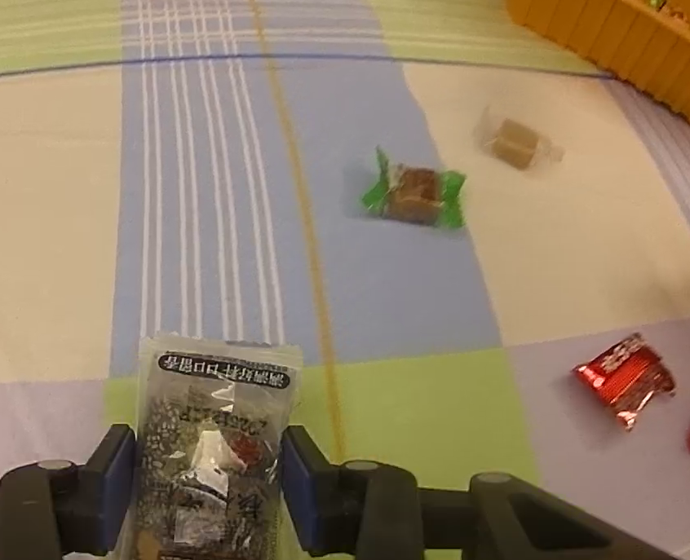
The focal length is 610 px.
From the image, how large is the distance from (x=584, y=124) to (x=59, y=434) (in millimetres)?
313

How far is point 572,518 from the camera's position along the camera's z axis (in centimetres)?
8.5

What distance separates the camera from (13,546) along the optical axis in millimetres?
66

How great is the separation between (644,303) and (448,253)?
0.10 m

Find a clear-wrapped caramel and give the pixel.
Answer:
[515,143]

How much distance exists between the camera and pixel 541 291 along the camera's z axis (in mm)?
255

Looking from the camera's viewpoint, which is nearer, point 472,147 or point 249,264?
point 249,264

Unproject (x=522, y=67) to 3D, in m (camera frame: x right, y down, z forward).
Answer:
(0.113, -0.128, 0.348)

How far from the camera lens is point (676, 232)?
29.8 cm

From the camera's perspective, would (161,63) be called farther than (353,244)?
Yes

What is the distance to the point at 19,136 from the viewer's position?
0.25m

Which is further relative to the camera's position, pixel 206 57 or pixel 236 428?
pixel 206 57

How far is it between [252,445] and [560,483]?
0.13 meters

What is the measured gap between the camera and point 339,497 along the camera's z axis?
10.6cm

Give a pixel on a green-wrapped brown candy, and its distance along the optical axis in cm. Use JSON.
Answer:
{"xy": [417, 187], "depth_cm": 25.3}

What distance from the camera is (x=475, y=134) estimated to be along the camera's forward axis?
0.993 feet

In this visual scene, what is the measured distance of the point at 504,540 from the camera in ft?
0.26

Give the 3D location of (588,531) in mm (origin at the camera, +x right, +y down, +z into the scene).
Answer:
(38, 36, 81)

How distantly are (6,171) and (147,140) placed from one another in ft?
0.21
